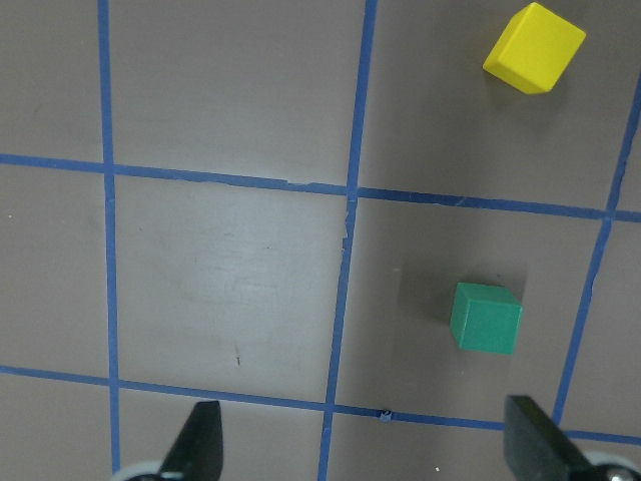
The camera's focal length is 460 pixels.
Prompt: Compute the lateral displacement of the green block from the center of the fingertips. Use inches.
Response: 5.2 inches right

Prompt: Ignoring left-right and up-down, how far ahead of the fingers along the gripper's axis is the green block? Use inches.
Response: about 10.0 inches

